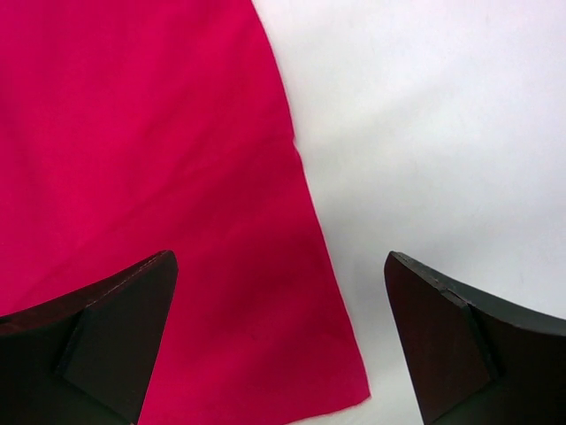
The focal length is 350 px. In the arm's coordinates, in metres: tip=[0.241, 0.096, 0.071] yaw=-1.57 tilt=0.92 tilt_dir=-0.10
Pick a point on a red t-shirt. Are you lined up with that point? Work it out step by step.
Red t-shirt: at (133, 133)
Spot straight below the gripper: (267, 251)
Error right in the image: about -0.083 m
Error up in the image: about 0.073 m
Image right, in the arm's axes = (cos(yaw), sin(yaw)) = (cos(-1.57), sin(-1.57)) = (0.001, -1.000)
Image up, in the arm's axes = (-sin(yaw), cos(yaw)) = (1.000, 0.001)
Move = error right * image right + error up * image up = -0.083 * (0.001, -1.000) + 0.073 * (1.000, 0.001) = (0.073, 0.083) m
Goal = tip + move = (0.241, 0.096) + (0.073, 0.083) = (0.314, 0.179) m
Distance to move = sqrt(0.073^2 + 0.083^2) = 0.111 m
Lined up (within 0.02 m)? 0.111 >= 0.02, so no
